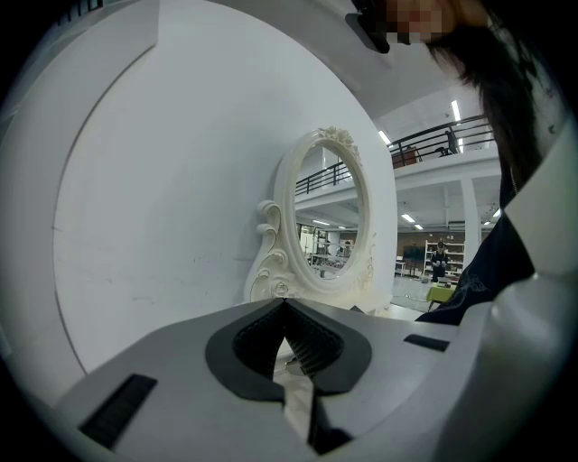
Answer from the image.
Under 20 cm from the camera, the white wall at pixel (181,181)? Write 1 for yes and 0 for no.
0

Camera-to-surface at (291,131) range in cm?
Maybe 45.3 cm.

Depth to the surface at (273,143), please. Use cm.
Close to 41.9 cm.

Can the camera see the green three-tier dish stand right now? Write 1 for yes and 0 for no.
0

